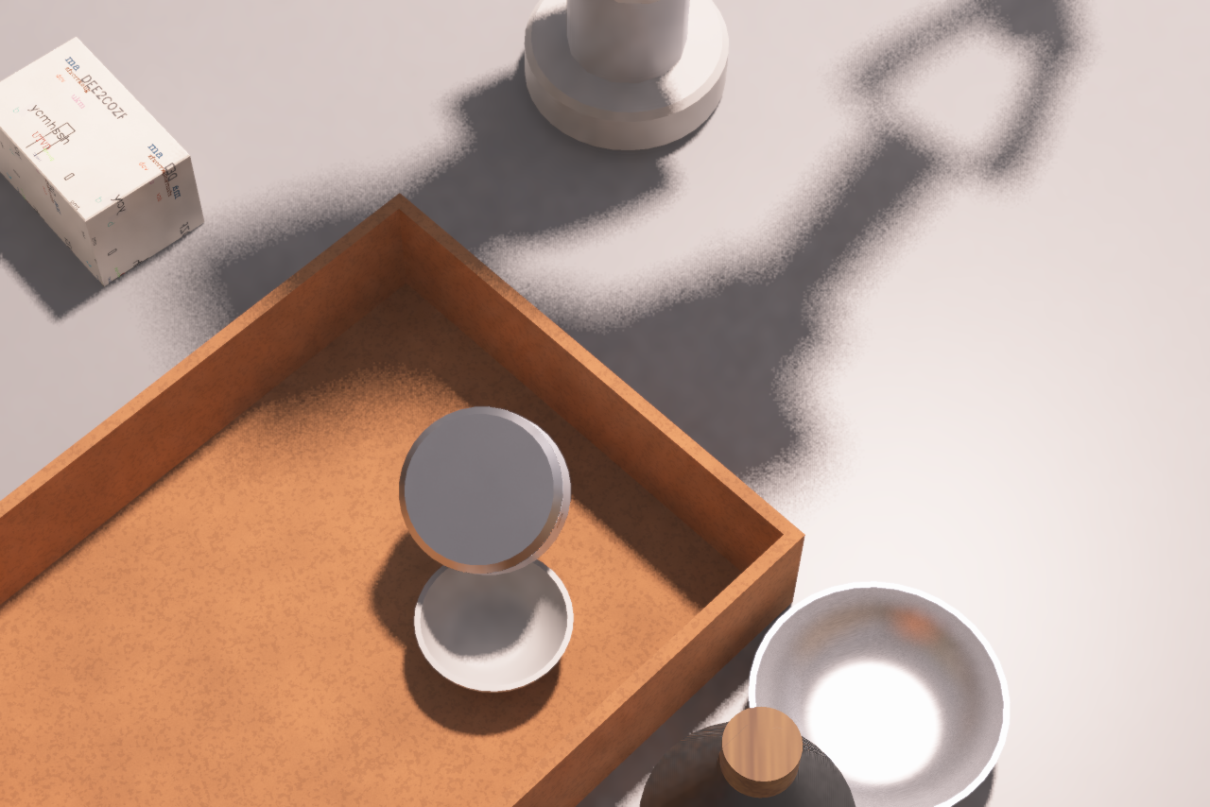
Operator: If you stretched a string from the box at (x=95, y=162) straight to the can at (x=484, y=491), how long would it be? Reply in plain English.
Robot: Between the box at (x=95, y=162) and the can at (x=484, y=491), the distance is 0.31 meters.
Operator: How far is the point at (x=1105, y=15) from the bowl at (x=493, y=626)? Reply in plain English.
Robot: Measured in 3D, the distance from the point at (x=1105, y=15) to the bowl at (x=493, y=626) is 0.56 meters.
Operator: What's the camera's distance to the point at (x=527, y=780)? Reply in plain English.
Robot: The camera is separated from the point at (x=527, y=780) by 1.13 meters.
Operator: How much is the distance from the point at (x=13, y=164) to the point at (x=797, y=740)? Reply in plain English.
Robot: The point at (x=13, y=164) and the point at (x=797, y=740) are 0.68 meters apart.
